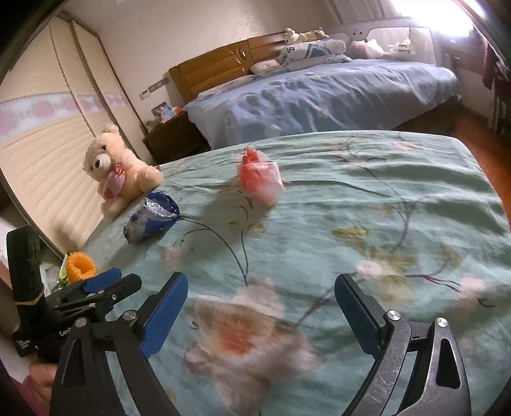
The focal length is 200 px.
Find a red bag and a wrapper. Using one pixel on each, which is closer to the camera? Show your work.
Red bag: pixel (260, 176), depth ≈ 17.3 cm
Wrapper: pixel (152, 218), depth ≈ 21.7 cm
Depths: 17.3 < 21.7
Answer: red bag
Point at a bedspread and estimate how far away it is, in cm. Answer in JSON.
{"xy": [367, 208], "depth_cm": 15.5}
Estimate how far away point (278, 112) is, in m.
0.387
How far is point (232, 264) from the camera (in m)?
0.167
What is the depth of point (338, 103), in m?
0.406
